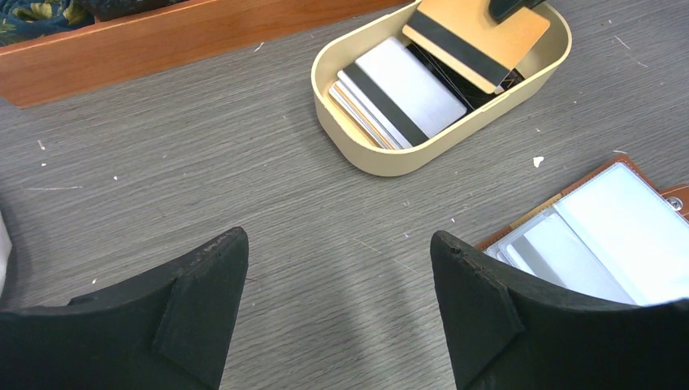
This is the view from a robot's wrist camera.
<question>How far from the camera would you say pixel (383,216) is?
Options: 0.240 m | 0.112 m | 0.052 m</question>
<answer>0.240 m</answer>
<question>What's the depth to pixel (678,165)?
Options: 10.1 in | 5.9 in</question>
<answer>10.1 in</answer>
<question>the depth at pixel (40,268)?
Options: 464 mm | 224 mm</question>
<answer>224 mm</answer>
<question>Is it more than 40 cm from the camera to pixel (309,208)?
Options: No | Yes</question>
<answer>No</answer>
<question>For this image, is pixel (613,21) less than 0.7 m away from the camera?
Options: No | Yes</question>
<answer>Yes</answer>
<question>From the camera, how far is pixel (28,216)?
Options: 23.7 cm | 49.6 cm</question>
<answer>23.7 cm</answer>
